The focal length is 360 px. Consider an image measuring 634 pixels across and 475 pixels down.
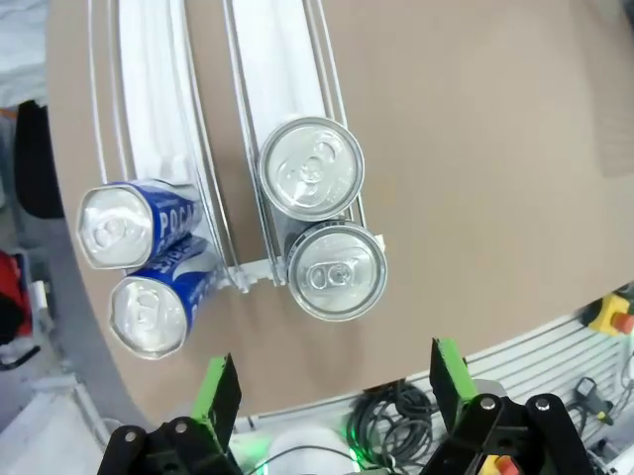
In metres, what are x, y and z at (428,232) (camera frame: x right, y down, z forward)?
(0.110, -0.011, 0.347)

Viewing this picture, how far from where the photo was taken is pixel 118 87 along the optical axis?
289 mm

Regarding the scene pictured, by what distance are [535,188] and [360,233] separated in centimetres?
28.2

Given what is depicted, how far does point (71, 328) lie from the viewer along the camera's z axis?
3.955ft

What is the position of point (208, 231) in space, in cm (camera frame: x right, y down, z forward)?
(-9.9, -1.1, 31.6)

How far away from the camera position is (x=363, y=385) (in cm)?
36.9

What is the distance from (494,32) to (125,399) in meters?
1.65

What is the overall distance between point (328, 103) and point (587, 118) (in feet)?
1.10

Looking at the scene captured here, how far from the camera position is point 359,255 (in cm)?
19.0

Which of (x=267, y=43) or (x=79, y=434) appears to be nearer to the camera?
(x=267, y=43)

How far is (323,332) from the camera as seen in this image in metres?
0.35

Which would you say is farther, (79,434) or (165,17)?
(79,434)

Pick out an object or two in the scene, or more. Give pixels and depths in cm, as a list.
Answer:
- cans [335, 270]: 19.0 cm

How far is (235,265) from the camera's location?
12.88 inches

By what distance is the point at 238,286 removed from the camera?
1.081ft

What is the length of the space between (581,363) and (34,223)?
70.89 inches

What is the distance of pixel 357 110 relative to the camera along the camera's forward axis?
12.54 inches

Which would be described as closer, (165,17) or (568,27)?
(165,17)
